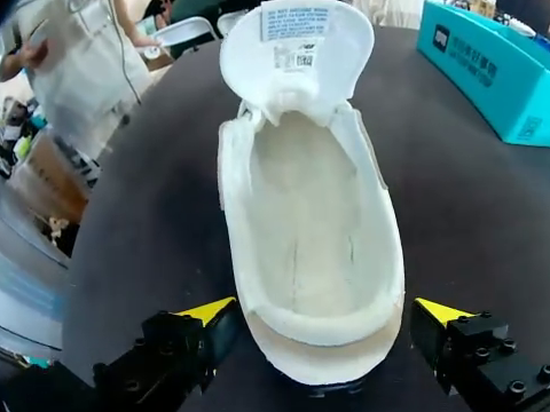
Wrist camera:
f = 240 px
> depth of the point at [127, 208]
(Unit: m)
0.276 m.
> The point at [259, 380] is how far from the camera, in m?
0.150 m.
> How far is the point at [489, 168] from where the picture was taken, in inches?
8.0 in.
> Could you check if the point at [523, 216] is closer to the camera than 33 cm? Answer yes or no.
Yes.
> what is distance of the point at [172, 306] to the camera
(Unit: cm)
19.5 cm.
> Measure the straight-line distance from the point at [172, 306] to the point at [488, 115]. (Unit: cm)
48.0 cm.
